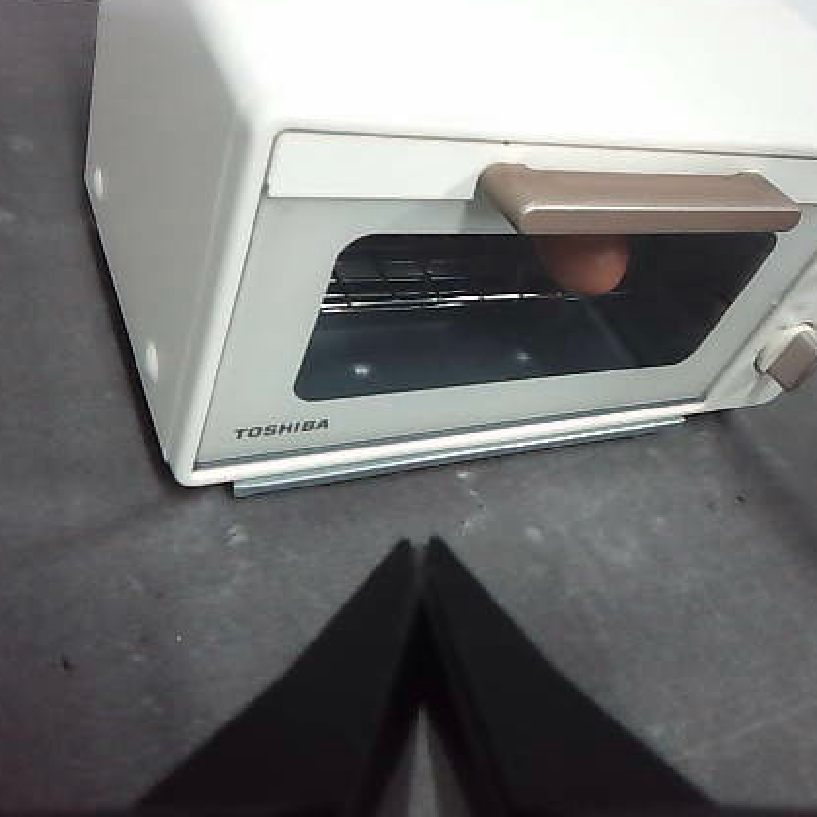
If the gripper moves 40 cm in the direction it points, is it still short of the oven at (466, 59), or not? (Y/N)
N.

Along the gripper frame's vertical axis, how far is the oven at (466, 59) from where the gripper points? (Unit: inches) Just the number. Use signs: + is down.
-2.3

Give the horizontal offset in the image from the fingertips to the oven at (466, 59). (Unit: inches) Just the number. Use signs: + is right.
0.6

